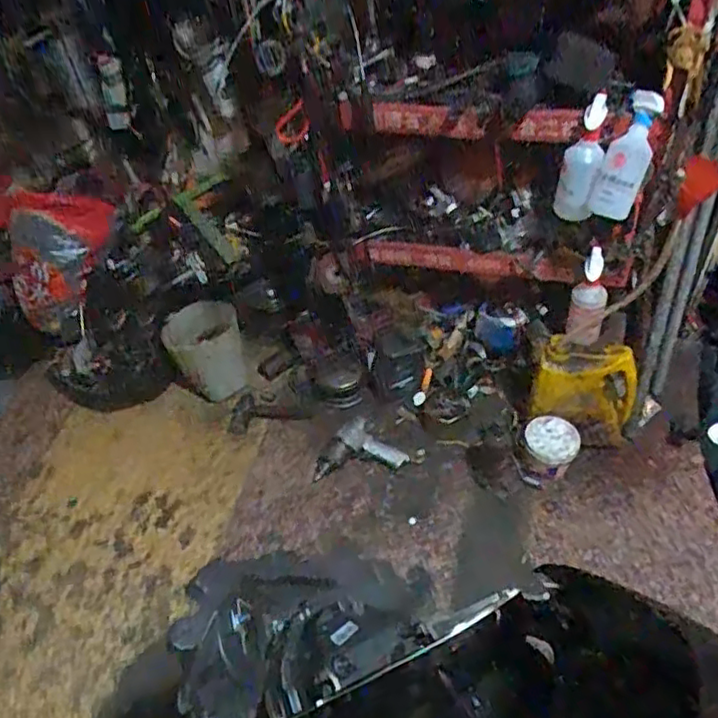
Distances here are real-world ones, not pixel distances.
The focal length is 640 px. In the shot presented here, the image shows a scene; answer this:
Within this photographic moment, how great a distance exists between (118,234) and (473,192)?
0.901 m

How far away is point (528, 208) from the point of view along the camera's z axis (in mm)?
1492

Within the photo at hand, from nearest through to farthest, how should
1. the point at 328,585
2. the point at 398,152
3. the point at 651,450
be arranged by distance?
the point at 328,585 < the point at 398,152 < the point at 651,450

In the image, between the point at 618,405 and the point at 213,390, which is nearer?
the point at 618,405

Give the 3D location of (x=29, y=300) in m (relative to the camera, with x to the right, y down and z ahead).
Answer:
(-0.884, -0.157, 1.717)

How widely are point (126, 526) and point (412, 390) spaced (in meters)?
0.789

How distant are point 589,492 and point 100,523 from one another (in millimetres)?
1173

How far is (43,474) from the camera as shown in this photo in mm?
1620

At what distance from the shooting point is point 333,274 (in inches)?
63.96

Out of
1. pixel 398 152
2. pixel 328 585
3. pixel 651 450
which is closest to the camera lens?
pixel 328 585

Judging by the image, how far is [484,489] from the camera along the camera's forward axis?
1.526m

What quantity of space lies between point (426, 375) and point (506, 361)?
8.75 inches

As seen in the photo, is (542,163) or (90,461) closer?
(542,163)

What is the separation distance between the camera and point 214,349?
5.561ft

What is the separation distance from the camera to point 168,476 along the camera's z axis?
1577mm

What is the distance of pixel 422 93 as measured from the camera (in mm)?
1308

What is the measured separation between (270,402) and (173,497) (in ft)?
1.204

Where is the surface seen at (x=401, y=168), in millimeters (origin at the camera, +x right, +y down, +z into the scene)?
(95, -428, 1436)

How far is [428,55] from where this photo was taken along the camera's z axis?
4.339 feet

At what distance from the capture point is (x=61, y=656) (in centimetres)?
130.4

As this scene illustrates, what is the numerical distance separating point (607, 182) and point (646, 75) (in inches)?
7.59

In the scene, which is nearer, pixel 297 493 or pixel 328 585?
pixel 328 585

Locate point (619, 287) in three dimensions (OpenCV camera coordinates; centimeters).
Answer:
(58.1, -16.0, 142.7)
